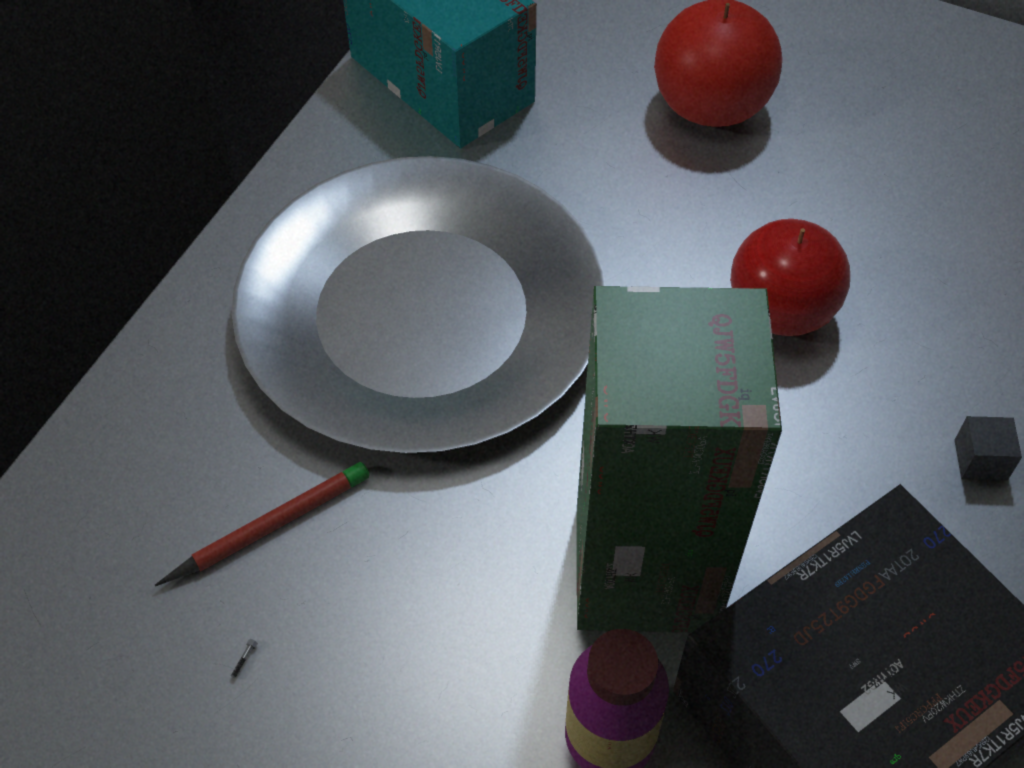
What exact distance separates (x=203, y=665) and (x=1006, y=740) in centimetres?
38.0

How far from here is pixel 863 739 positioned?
0.568 metres

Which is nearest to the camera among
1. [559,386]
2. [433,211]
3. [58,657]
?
[58,657]

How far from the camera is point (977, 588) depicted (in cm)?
60.8

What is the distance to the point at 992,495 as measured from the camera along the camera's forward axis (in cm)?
71.5

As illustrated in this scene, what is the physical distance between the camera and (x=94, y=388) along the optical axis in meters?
0.755

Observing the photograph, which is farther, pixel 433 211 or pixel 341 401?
pixel 433 211

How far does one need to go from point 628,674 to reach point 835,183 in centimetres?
40.8

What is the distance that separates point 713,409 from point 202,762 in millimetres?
309

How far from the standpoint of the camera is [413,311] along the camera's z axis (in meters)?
0.781

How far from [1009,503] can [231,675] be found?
0.420 metres

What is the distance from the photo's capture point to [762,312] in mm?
540

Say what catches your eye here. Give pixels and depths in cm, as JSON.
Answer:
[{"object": "box", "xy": [672, 452], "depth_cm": 52.5}, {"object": "bolt", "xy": [245, 655], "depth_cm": 66.0}]

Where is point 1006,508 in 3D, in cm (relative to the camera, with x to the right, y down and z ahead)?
(26.6, 6.7, 71.0)

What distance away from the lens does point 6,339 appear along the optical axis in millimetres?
1276

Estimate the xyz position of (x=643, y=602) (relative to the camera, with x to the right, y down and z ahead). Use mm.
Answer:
(64, 106, 642)

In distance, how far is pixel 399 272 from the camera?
797 millimetres

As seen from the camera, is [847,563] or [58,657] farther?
[58,657]
